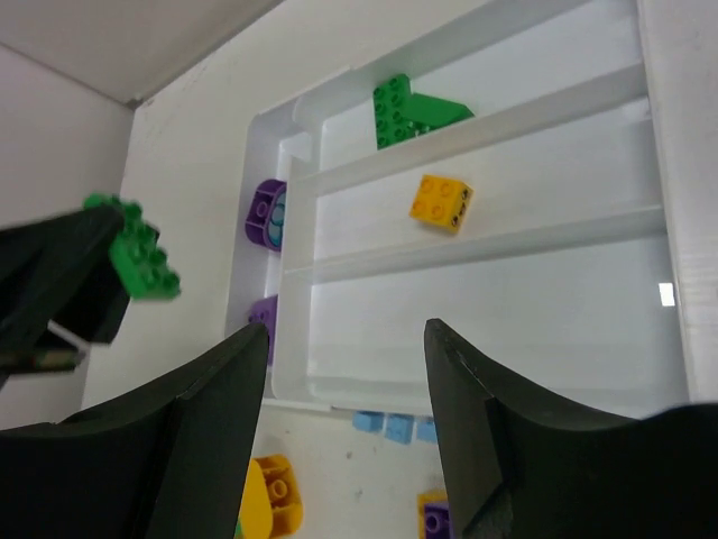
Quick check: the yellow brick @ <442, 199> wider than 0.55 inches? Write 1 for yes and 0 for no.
1
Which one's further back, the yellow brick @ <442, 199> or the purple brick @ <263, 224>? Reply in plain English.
In terms of distance to the camera, between the yellow brick @ <442, 199> and the purple brick @ <263, 224> the larger belongs to the purple brick.
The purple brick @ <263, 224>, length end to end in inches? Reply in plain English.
The physical length of the purple brick @ <263, 224> comes to roughly 2.4 inches.
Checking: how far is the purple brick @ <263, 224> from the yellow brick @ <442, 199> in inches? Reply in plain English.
The estimated distance from the yellow brick @ <442, 199> to the purple brick @ <263, 224> is 6.8 inches.
